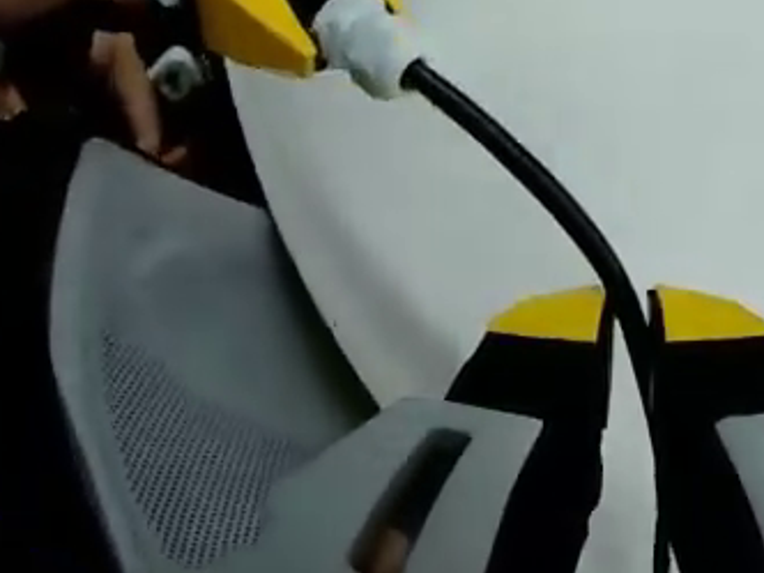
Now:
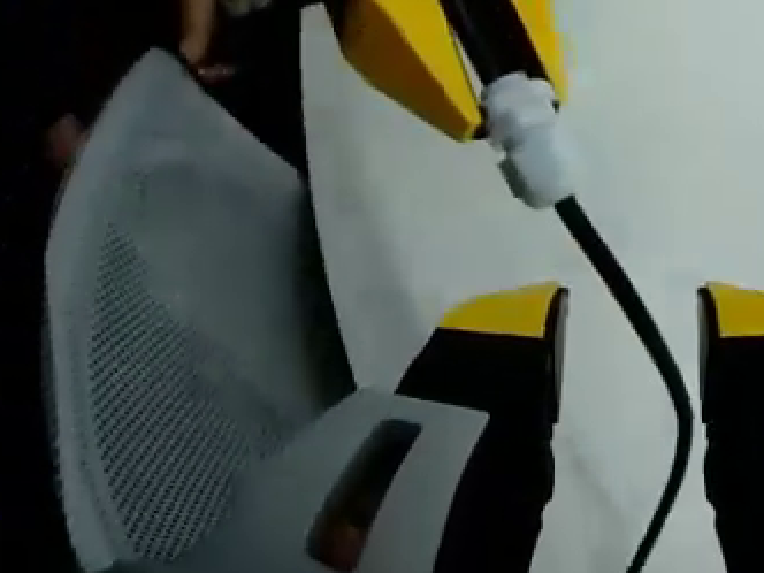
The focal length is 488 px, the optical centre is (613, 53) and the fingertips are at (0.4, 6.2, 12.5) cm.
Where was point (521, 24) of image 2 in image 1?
out of view
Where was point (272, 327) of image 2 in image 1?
[279, 363]
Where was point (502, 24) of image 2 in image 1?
out of view
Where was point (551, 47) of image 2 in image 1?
out of view
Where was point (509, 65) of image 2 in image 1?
out of view
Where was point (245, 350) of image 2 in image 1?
[256, 395]
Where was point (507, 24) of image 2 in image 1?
out of view
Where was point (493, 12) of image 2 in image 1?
out of view
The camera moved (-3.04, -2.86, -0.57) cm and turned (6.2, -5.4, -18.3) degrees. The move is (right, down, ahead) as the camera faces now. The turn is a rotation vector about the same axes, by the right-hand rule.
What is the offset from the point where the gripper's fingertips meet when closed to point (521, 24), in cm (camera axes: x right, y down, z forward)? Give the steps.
In image 1: out of view, so can't triangulate
Depth ≈ 13.7 cm
Right of the camera = (x - centre x) × depth / focal length = (521 - 613) × 13.7 / 488 = -2.6 cm
Down from the camera = (y - centre y) × depth / focal length = (24 - 53) × 13.7 / 488 = -0.8 cm
From the fingertips = (right, down, depth) - fingertips = (-2.6, -0.8, 13.7) - (0.4, 6.2, 12.5) = (-3.0, -7.0, 1.2) cm
Would the fingertips close on that exact spot? no
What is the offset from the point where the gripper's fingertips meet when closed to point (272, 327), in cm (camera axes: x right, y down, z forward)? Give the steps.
In image 1: (279, 363)
Lens distortion: too large to triangulate
Depth ≈ 20.1 cm
Right of the camera ≈ -20.2 cm
Down from the camera ≈ 16.3 cm
From the fingertips = (right, down, depth) - fingertips = (-20.2, 16.3, 20.1) - (0.4, 6.2, 12.5) = (-20.6, 10.1, 7.6) cm
Would the fingertips close on that exact spot? no
